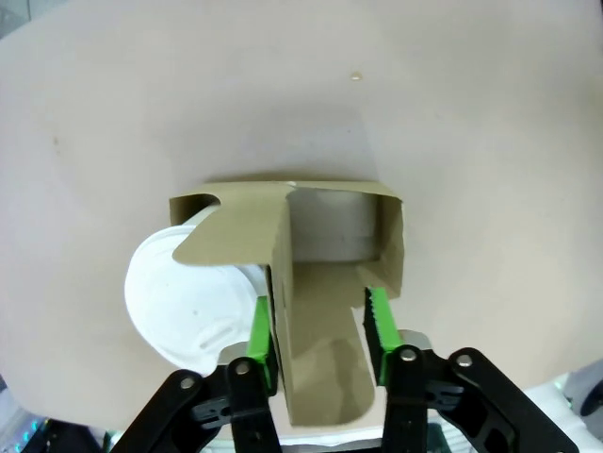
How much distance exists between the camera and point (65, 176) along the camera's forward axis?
0.323 meters

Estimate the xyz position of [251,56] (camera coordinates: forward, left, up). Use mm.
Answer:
(296, 48, 168)

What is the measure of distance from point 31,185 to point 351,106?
38.5cm

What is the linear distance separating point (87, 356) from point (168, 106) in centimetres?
34.4

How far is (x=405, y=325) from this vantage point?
1.209 feet

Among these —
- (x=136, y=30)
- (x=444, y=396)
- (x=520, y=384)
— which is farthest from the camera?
(x=520, y=384)

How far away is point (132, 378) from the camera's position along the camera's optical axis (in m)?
0.390

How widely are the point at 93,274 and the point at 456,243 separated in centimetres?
41.5

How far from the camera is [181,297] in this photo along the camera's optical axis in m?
0.162

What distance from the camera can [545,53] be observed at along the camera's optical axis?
0.286m

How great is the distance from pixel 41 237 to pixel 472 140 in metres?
0.512

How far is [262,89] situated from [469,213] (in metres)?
0.248

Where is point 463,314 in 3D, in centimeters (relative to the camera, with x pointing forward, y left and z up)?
(36.7, -19.2, -9.9)

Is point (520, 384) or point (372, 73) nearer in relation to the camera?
point (372, 73)

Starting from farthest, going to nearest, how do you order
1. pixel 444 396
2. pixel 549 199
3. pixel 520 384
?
pixel 520 384 → pixel 549 199 → pixel 444 396

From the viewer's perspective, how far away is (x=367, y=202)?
33.2 cm

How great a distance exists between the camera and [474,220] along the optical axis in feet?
1.107

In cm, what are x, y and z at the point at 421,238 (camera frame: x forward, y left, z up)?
(34.2, -12.6, -0.7)

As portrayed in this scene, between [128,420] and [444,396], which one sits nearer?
[444,396]

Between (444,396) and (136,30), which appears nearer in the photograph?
(444,396)

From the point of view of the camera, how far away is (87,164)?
1.052 feet

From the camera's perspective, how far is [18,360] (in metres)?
0.391

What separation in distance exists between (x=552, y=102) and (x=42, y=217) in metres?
0.624
